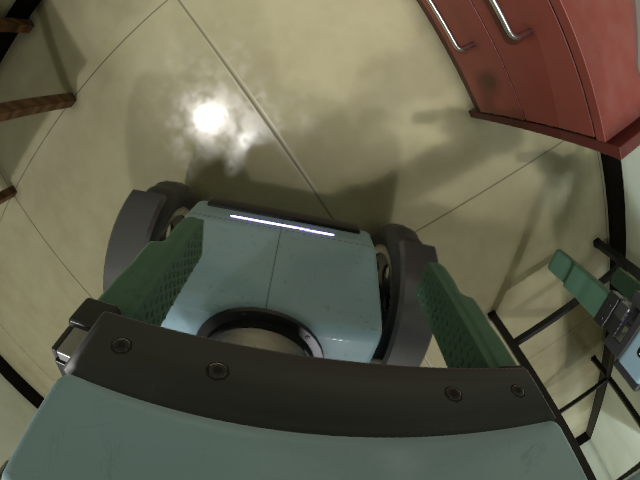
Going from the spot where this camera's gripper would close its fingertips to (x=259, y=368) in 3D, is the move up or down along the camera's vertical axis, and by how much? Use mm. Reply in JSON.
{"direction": "down", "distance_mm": 16}

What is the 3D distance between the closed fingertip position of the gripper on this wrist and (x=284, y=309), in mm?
291

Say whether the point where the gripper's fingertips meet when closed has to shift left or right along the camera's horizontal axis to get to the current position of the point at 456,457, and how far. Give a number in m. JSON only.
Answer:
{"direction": "right", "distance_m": 0.027}

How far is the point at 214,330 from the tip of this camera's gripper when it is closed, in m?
0.312

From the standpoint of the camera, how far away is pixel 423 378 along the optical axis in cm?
6.4

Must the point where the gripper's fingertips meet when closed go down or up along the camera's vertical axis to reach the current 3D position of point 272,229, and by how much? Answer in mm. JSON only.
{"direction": "up", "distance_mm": 27}

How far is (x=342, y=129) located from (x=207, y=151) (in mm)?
307

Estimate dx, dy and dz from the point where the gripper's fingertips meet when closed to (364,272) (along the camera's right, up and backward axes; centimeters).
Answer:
(7.4, -4.3, -35.2)

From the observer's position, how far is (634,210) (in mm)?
610

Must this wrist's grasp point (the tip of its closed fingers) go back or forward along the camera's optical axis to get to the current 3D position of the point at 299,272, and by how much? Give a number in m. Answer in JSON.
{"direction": "forward", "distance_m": 0.325}

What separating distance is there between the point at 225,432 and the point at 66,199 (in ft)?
3.212

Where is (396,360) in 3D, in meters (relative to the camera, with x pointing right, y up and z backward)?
(0.123, -0.194, -0.474)

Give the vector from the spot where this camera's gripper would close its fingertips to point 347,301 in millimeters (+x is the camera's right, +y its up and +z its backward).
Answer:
(42, -81, -306)

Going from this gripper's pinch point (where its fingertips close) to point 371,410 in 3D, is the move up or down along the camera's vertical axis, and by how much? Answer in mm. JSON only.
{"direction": "down", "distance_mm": 23}

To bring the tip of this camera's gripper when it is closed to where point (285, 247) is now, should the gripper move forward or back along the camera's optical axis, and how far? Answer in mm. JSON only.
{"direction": "forward", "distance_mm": 354}

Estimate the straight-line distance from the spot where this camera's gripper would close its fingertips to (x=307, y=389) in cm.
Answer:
9.8

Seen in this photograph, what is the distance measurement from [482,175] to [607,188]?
0.512 m

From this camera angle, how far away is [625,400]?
802 mm

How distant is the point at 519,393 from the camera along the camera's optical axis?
6.2 cm

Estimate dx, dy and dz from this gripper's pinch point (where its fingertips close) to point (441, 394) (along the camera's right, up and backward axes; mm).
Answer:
(29, -25, 92)
